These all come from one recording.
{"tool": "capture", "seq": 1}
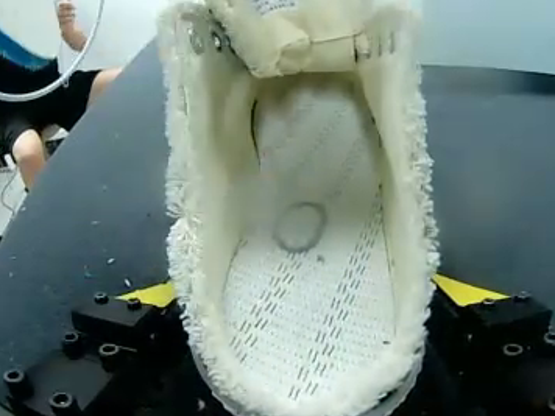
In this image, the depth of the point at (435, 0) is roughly 27.8 centimeters.
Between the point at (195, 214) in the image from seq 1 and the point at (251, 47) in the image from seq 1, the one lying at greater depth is the point at (251, 47) in the image from seq 1.
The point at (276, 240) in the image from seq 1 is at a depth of 12.6 centimeters.
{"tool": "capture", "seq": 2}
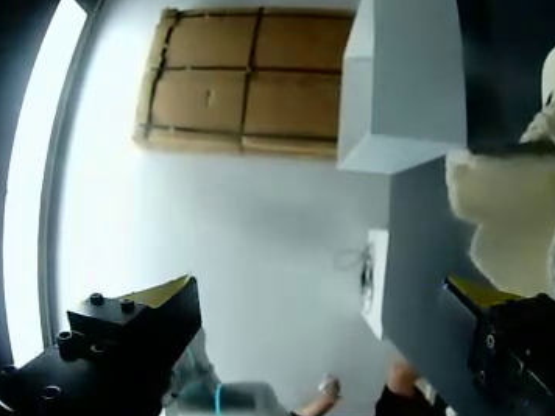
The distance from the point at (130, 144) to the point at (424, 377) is 173.4 centimeters.
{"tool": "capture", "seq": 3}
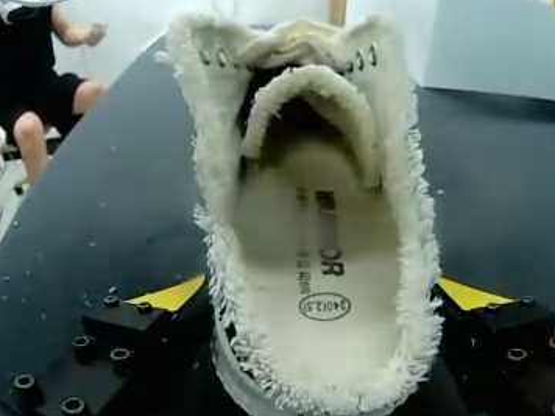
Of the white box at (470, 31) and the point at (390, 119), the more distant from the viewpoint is the white box at (470, 31).
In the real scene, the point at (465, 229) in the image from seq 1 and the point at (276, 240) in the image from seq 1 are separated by 9.5 centimeters, point to point.
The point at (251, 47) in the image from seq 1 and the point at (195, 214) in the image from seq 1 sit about 7.1 centimeters from each other.
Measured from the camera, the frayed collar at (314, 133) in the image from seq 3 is 16.7 centimeters away.
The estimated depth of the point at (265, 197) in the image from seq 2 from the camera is 161.5 centimeters.
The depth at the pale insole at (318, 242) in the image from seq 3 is 13.1 centimeters.
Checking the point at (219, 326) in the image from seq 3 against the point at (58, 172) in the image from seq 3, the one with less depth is the point at (219, 326) in the image from seq 3.
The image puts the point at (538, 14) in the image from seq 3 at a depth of 26.6 centimeters.
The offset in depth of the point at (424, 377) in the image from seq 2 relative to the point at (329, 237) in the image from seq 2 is -112.7 centimeters.
